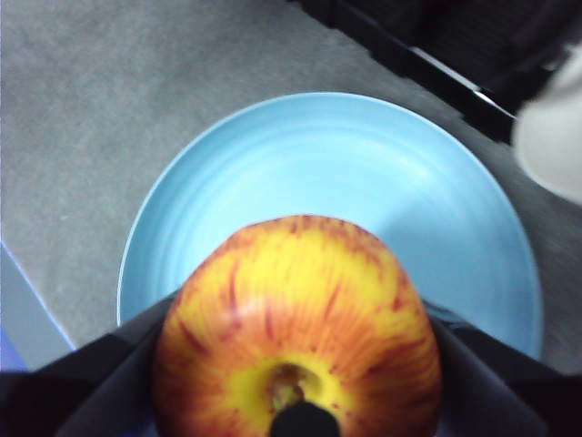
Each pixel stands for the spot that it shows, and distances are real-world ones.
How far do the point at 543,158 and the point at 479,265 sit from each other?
2.68 inches

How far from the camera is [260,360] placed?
80 mm

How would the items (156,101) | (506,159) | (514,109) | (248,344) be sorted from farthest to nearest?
(156,101) > (506,159) > (514,109) > (248,344)

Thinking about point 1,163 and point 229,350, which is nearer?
point 229,350

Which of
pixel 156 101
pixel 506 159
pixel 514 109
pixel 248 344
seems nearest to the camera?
pixel 248 344

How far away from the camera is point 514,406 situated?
0.251 ft

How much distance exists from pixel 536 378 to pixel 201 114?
0.227 metres

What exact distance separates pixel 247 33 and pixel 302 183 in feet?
0.353

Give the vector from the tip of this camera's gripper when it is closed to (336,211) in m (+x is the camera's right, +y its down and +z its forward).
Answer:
(0.021, -0.029, 0.089)

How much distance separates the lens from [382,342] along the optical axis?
0.080m

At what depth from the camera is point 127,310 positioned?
0.216m

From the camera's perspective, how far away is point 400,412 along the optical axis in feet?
0.266

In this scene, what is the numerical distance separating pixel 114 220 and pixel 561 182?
23.1 centimetres

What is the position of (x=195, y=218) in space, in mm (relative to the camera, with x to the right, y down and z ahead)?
(-58, 0, 233)

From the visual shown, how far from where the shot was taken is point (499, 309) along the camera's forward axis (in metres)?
0.189

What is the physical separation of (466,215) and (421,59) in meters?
0.084

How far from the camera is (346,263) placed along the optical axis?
3.32 inches

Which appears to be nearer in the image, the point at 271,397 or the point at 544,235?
the point at 271,397

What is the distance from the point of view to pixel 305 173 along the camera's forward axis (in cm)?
23.0

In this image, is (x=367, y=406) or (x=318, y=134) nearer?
(x=367, y=406)

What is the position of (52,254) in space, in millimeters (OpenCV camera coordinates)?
(-153, 23, 256)

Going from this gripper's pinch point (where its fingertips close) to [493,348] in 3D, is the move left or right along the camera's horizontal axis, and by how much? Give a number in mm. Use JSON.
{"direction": "right", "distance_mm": 44}

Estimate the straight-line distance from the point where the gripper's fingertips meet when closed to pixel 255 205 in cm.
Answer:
10.7

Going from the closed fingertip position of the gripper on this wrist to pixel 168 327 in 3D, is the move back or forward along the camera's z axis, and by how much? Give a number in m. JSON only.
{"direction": "back", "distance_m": 0.043}

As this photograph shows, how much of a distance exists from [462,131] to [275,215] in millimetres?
111

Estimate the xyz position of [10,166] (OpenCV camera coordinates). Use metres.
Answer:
(-0.193, -0.034, 0.276)

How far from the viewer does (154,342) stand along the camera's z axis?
9.7 cm
